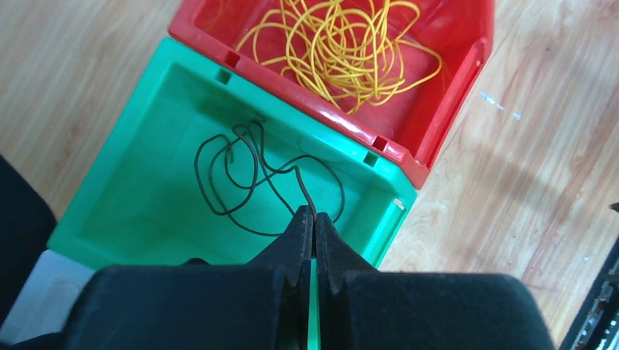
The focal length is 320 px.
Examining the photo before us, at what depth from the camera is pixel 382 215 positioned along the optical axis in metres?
0.212

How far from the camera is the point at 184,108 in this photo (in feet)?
0.656

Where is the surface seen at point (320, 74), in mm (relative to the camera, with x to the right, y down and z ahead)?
(4, -73, 221)

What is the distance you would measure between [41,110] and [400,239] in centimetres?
28.5

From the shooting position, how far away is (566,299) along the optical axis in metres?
0.285

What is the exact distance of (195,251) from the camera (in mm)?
219

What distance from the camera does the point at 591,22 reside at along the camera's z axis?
0.905 feet

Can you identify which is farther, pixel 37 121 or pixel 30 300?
pixel 37 121

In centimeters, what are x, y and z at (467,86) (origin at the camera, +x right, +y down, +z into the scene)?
(11.0, -6.7, 22.7)

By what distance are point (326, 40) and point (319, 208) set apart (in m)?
0.124

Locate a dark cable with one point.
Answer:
(241, 179)

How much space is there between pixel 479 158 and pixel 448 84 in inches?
3.37

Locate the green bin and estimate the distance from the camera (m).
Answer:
(157,87), 0.157 m

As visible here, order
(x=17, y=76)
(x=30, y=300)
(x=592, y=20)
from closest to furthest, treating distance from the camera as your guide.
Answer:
(x=30, y=300), (x=17, y=76), (x=592, y=20)

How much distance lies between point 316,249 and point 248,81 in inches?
4.04

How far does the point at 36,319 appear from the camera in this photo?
0.153 m

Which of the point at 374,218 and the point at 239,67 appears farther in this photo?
the point at 374,218

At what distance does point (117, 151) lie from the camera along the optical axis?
6.11 inches

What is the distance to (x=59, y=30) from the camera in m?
0.219
